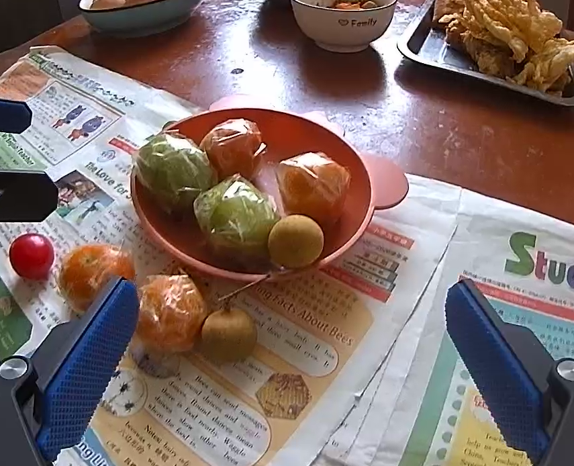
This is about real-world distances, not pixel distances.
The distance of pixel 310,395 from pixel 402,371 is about 1.8 in.
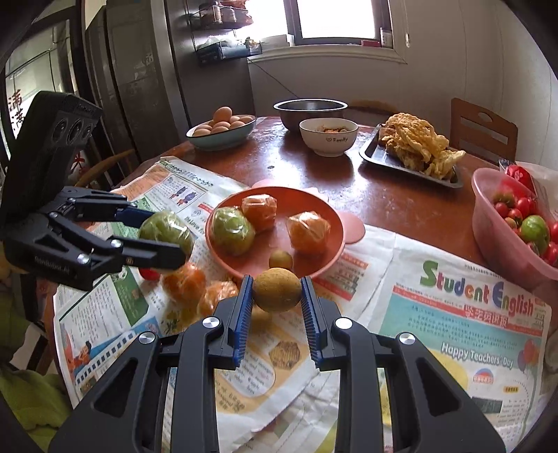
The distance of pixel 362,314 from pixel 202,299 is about 5.4 in.
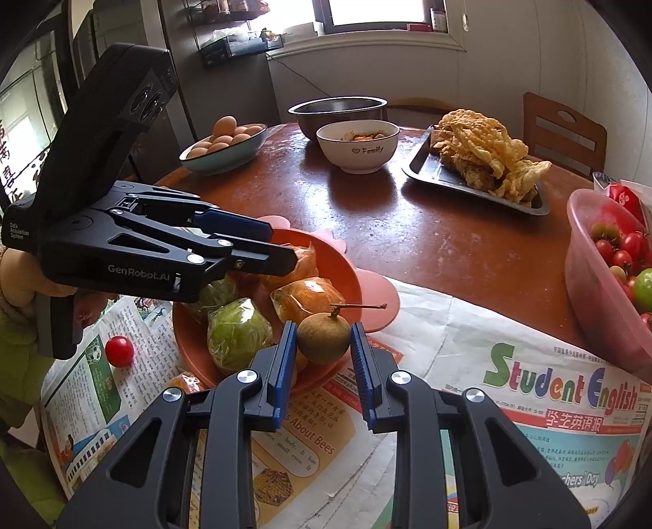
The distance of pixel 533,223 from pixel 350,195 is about 9.2 in.
